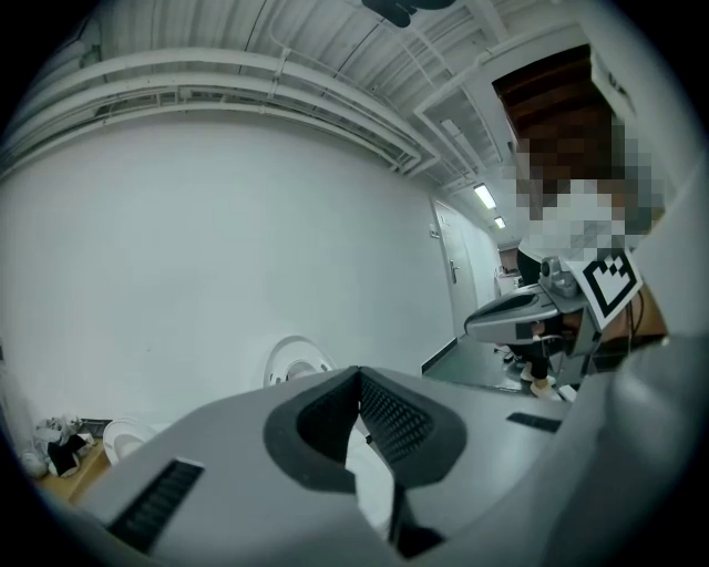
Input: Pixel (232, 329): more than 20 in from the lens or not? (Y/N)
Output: Y
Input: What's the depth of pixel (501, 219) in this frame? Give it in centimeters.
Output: 321.1
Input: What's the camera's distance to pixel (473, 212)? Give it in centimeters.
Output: 332.3
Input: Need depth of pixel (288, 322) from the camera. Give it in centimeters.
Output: 84.3
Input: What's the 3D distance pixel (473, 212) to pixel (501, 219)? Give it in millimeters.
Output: 817
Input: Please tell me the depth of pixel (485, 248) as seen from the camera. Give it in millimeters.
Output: 3345
